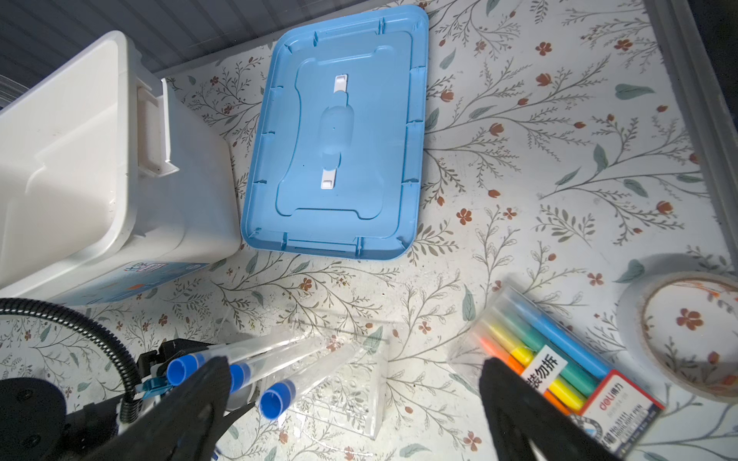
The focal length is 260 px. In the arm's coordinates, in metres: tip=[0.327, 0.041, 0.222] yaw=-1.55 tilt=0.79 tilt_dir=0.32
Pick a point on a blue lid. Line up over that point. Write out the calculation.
Blue lid: at (336, 162)
Where the gripper would land: (407, 324)
Error right in the image ≈ -0.082 m
Error up in the image ≈ 0.196 m
Image right, in the arm's axes = (cos(yaw), sin(yaw)) = (cos(-1.55), sin(-1.55)) = (0.021, -1.000)
Image up, in the arm's axes = (-sin(yaw), cos(yaw)) = (1.000, 0.021)
Move = error right · image right + error up · image up = -0.082 · (0.021, -1.000) + 0.196 · (1.000, 0.021) = (0.194, 0.086) m
Target = tip + move = (0.327, 0.041) + (0.194, 0.086) = (0.521, 0.127) m
Length of the move = √(0.194² + 0.086²) = 0.212 m
Lined up before the move (within 0.02 m)? 0.212 ≥ 0.02, so no
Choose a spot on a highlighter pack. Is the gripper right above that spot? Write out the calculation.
Highlighter pack: at (513, 332)
Where the gripper would land: (407, 324)
Error right in the image ≈ 0.101 m
Error up in the image ≈ -0.004 m
Image right, in the arm's axes = (cos(yaw), sin(yaw)) = (cos(-1.55), sin(-1.55)) = (0.021, -1.000)
Image up, in the arm's axes = (-sin(yaw), cos(yaw)) = (1.000, 0.021)
Move = error right · image right + error up · image up = 0.101 · (0.021, -1.000) + (-0.004) · (1.000, 0.021) = (-0.002, -0.101) m
Target = tip + move = (0.327, 0.041) + (-0.002, -0.101) = (0.325, -0.060) m
Length of the move = √((-0.002)² + (-0.101)²) = 0.101 m
Lined up (within 0.02 m)? 0.101 ≥ 0.02, so no
